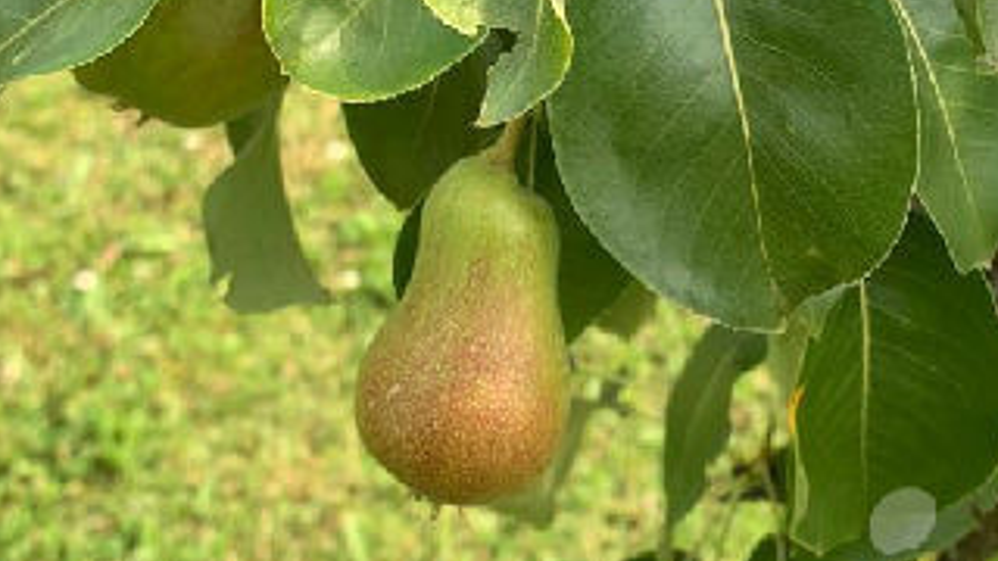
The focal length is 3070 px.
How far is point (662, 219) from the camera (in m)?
0.581
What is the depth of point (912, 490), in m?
0.670
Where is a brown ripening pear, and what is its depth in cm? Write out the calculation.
Position in the image: (472, 344)
Opposite edges: (450, 500), (500, 151)
Apparent size = sqrt((500 - 450)**2 + (500 - 151)**2) = 353 px
Real size ~ 7.1 cm
Depth = focal length * real size / apparent size = 3070 * 7.1 / 353 = 61.7 cm
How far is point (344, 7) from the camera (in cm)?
56.6
